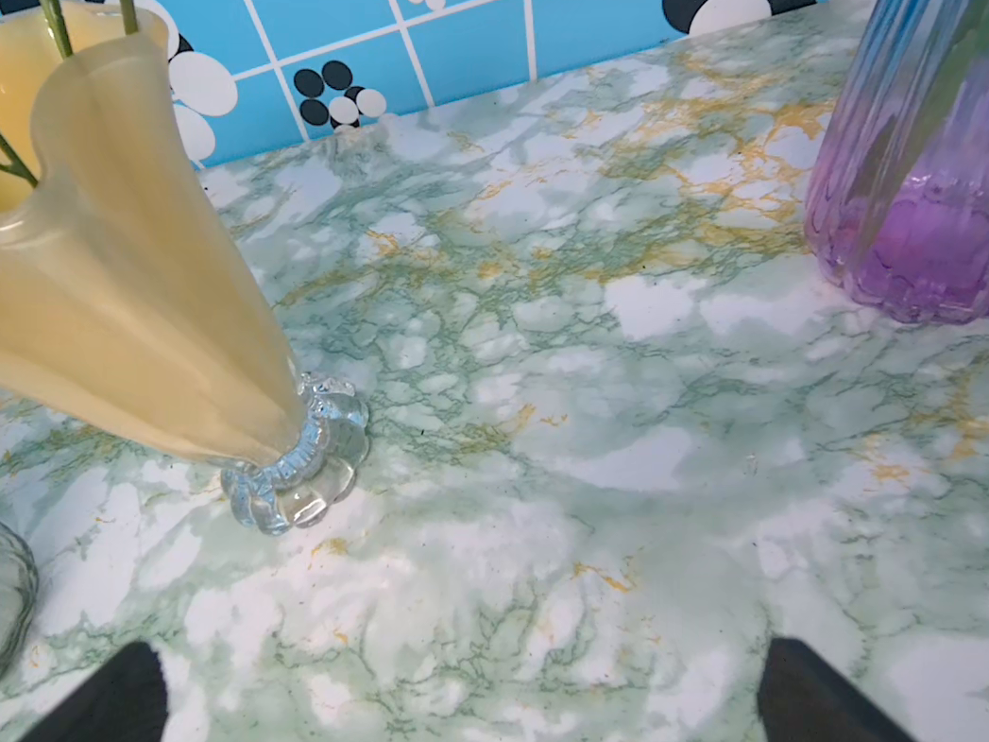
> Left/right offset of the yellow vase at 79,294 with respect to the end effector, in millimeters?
left 115 mm
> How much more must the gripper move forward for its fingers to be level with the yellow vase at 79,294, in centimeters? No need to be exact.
11 cm
